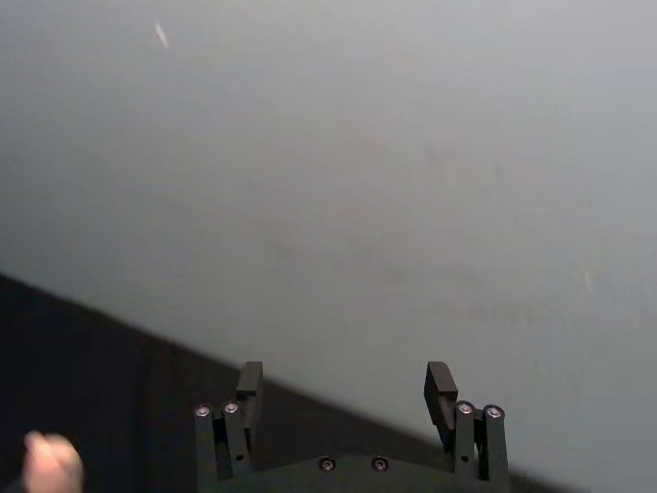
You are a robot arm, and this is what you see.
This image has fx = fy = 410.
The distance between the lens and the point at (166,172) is 47 centimetres.
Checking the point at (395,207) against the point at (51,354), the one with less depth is the point at (395,207).
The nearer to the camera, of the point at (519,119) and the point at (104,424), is the point at (519,119).
